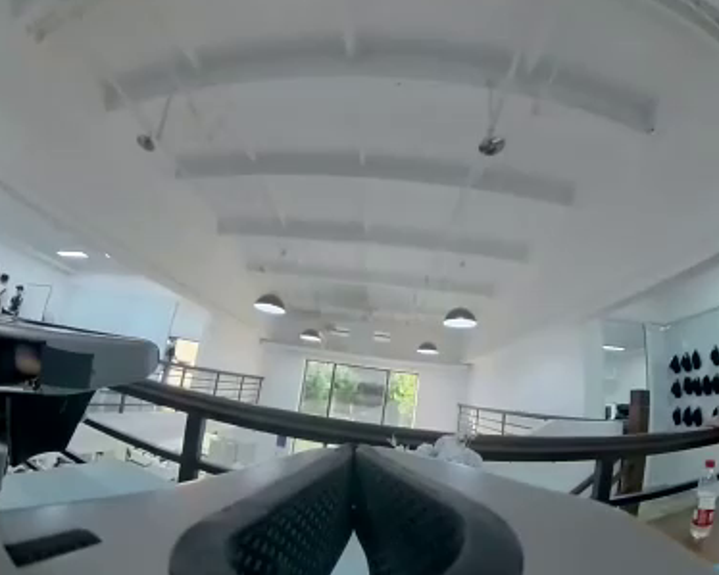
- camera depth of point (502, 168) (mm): 3063
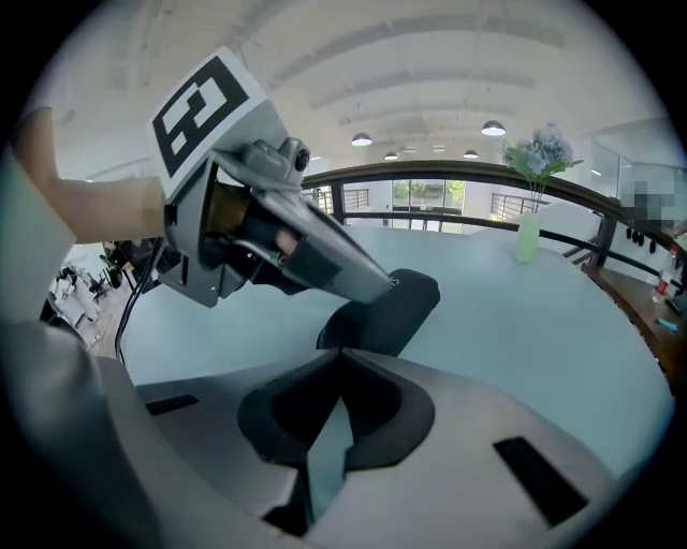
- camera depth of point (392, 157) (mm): 5054
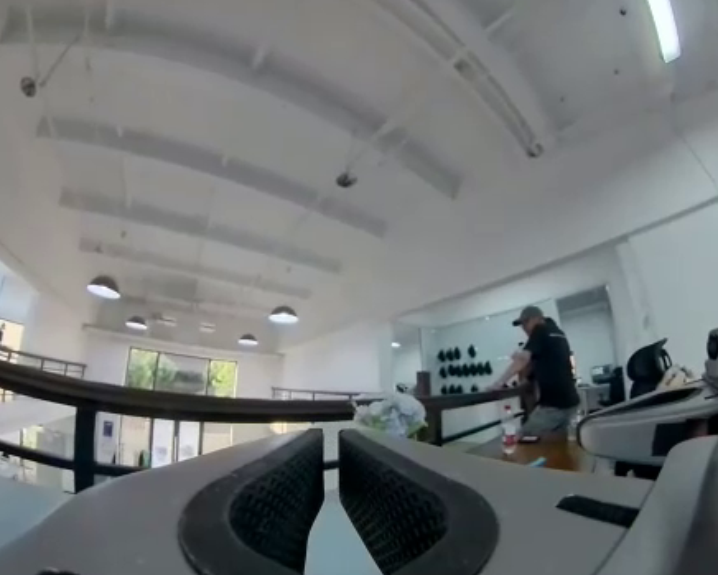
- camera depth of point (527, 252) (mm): 2438
